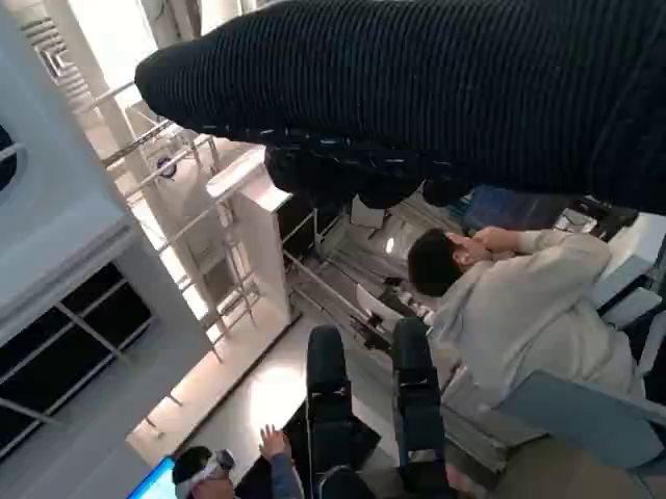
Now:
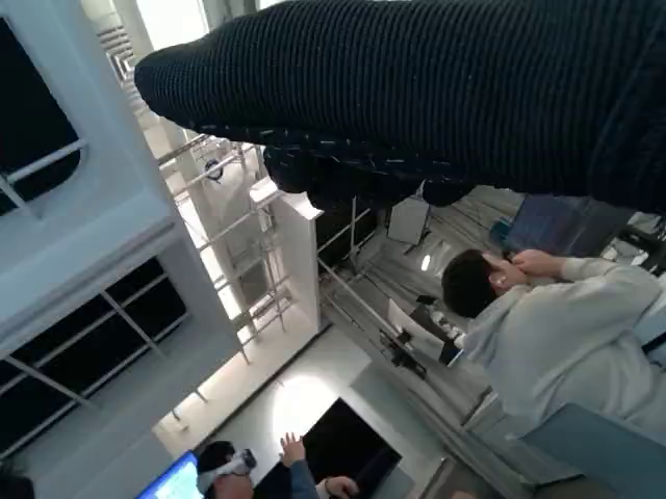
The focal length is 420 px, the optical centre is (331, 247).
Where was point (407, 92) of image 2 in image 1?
on the gripper
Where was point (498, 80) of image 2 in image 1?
on the gripper
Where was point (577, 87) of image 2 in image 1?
on the gripper
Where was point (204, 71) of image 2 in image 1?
on the gripper
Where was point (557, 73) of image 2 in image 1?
on the gripper
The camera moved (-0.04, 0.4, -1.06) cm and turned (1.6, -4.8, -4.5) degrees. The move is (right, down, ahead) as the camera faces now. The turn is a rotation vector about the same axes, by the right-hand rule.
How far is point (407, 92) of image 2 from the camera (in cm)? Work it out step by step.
Same point in image 1: it moves with the camera, so can't triangulate
Estimated depth ≈ 6.5 cm
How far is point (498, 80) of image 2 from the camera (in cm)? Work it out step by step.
Same point in image 1: it moves with the camera, so can't triangulate
Estimated depth ≈ 6.0 cm
